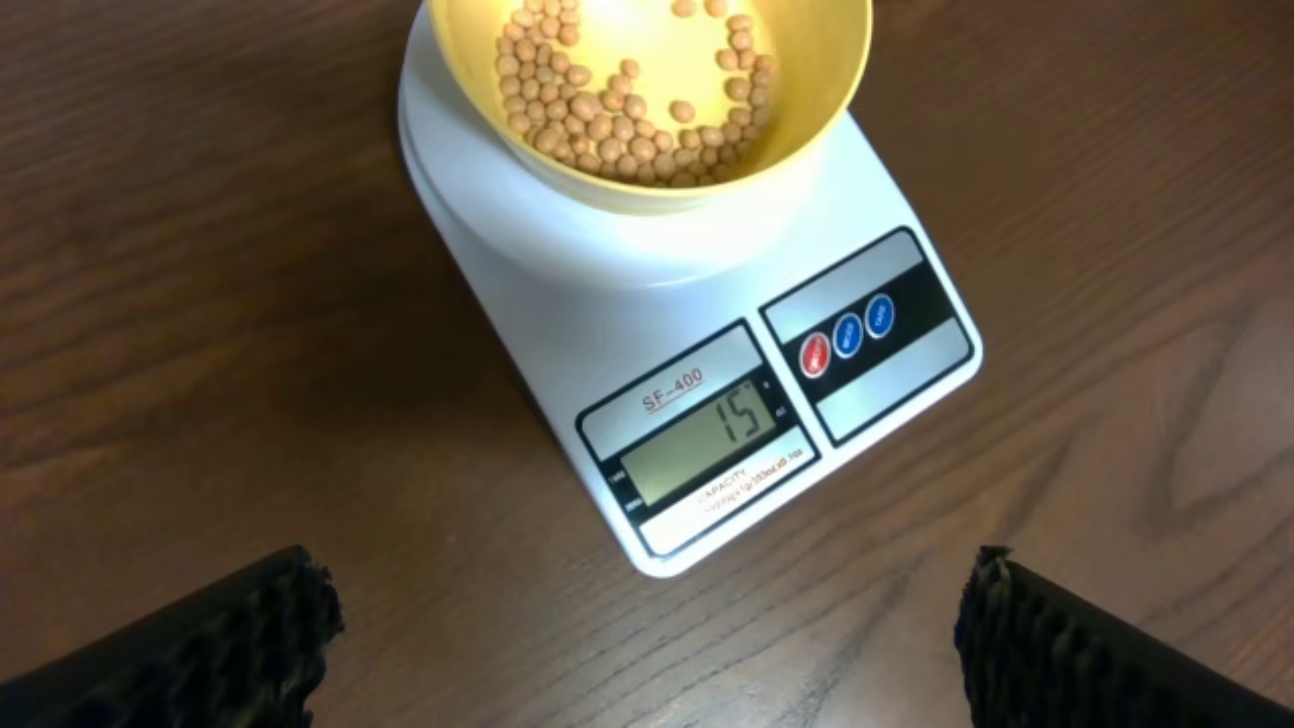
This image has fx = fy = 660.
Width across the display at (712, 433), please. 18 mm
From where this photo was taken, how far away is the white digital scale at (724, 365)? 221 mm
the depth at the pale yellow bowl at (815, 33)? 198 mm
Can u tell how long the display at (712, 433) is 50 mm
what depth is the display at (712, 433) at 219 mm
